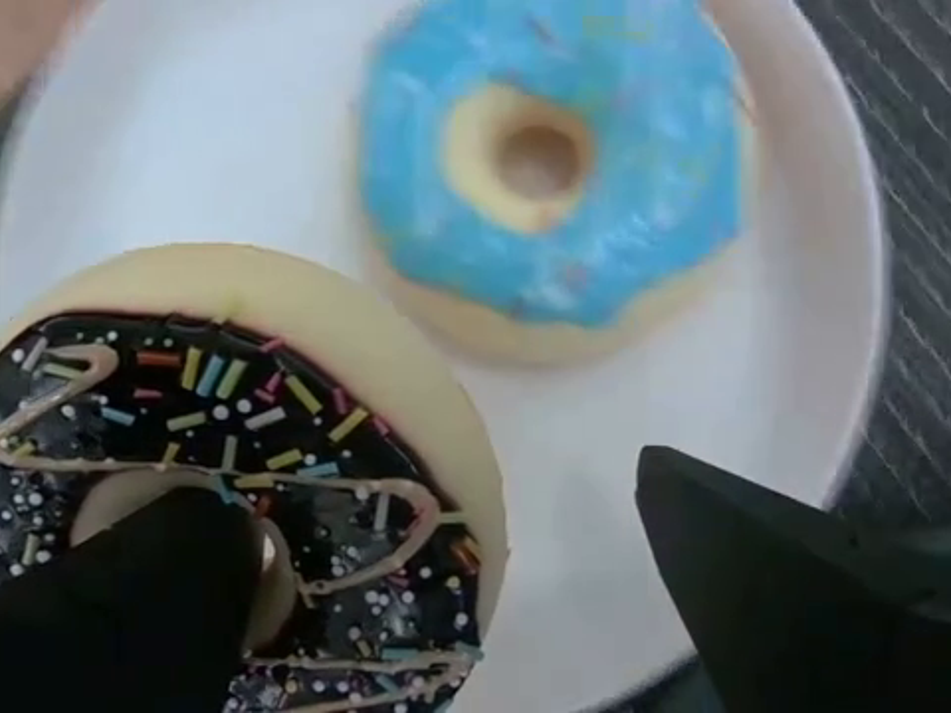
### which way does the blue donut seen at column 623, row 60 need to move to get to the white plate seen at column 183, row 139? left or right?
Left.

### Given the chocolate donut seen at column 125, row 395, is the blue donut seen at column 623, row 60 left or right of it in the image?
Right.

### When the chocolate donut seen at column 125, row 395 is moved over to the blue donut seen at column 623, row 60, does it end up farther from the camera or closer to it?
Farther.

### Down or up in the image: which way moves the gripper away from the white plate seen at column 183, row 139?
Down.

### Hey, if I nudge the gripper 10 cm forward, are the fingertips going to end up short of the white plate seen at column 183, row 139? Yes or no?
No.

